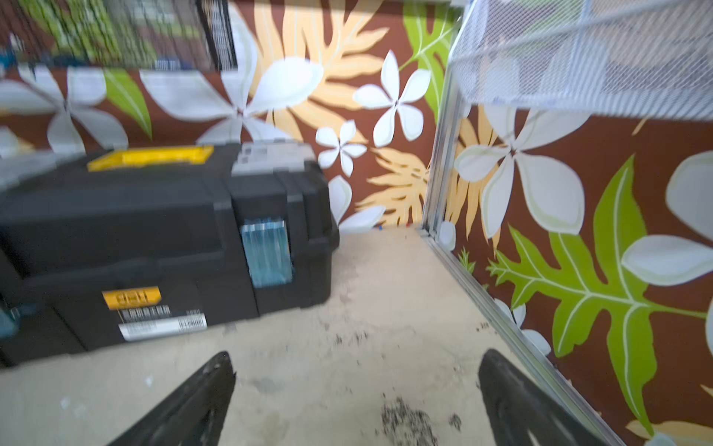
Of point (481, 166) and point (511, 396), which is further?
point (481, 166)

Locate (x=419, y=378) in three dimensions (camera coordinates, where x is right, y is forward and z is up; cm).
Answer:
(7.2, 27.9, -16.2)

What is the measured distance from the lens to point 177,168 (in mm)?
286

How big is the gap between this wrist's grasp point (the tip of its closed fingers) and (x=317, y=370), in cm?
22.1

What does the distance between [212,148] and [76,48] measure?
7.97 inches

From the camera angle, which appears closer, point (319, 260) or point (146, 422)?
point (146, 422)

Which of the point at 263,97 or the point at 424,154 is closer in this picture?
the point at 263,97

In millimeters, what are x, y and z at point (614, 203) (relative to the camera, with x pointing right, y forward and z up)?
(268, 257, 18)

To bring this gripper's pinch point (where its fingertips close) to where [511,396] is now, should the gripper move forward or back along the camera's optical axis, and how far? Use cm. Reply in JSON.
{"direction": "back", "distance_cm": 1.8}

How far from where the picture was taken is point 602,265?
0.899ft

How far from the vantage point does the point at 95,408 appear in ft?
0.813

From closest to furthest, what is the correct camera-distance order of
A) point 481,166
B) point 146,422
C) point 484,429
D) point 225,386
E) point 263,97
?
1. point 146,422
2. point 225,386
3. point 484,429
4. point 263,97
5. point 481,166

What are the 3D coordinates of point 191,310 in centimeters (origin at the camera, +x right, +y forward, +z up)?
(-19.4, 29.7, -9.7)

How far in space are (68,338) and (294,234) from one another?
10.56 inches

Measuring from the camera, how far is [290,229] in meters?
0.276

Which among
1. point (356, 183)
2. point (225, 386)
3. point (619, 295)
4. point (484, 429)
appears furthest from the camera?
point (356, 183)

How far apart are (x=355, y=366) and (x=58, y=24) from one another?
54.2 cm

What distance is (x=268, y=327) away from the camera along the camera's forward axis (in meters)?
0.330

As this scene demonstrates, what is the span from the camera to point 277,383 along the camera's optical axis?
271 millimetres

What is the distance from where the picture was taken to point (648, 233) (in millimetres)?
234

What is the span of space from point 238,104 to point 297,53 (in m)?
0.123

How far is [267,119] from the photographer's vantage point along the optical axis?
1.420 ft

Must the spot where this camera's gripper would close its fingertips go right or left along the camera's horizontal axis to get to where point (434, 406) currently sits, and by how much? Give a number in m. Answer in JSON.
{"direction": "right", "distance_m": 0.081}

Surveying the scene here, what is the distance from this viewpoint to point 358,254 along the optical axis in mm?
466

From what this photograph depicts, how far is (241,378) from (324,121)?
38.4 cm

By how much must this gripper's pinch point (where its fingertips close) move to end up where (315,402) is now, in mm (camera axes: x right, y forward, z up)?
(-41, 162, -122)

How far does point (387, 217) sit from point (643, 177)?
39.6 centimetres
